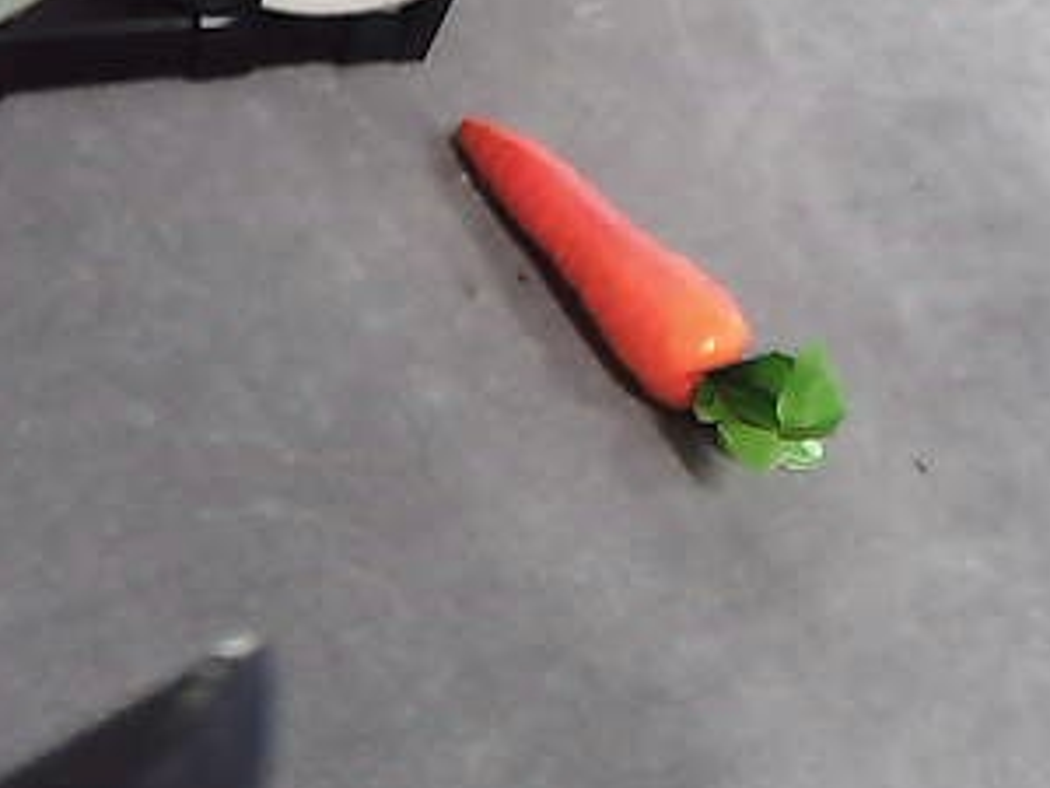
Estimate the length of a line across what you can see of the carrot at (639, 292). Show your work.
Physical size ≈ 4.1 cm
Edge pixels: (603, 341), (672, 249)
Size in the image = √((672 - 603)² + (341 - 249)²) = 115 px
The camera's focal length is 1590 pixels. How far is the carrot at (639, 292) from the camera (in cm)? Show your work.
Depth = focal length × physical size / size in the image = 1590 × 4.1 / 115 = 56.7 cm
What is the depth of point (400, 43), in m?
0.595
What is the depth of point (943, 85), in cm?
82.2
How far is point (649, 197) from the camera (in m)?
0.625
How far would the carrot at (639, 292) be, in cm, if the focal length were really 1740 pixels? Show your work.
Depth = focal length × physical size / size in the image = 1740 × 4.1 / 115 = 62.0 cm
